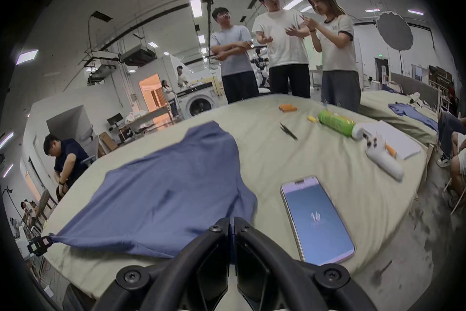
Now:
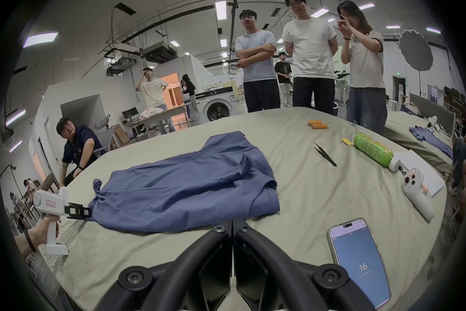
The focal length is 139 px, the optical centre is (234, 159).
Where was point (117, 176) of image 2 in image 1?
[111, 176]
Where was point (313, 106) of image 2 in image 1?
[288, 92]
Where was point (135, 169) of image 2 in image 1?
[126, 166]
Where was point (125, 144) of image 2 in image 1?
[113, 150]
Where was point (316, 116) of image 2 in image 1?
[288, 100]
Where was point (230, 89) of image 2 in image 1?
[210, 84]
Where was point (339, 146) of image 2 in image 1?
[303, 123]
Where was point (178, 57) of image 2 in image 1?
[158, 58]
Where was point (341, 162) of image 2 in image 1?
[302, 136]
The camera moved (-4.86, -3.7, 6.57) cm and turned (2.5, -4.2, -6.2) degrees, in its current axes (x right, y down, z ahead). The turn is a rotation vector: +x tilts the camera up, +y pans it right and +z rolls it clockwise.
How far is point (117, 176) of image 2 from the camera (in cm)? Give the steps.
In image 1: (111, 176)
Lens distortion: too large to triangulate
Estimated depth ≈ 45.1 cm
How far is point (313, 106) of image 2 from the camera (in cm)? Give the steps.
In image 1: (288, 92)
Lens distortion: too large to triangulate
Estimated depth ≈ 126.1 cm
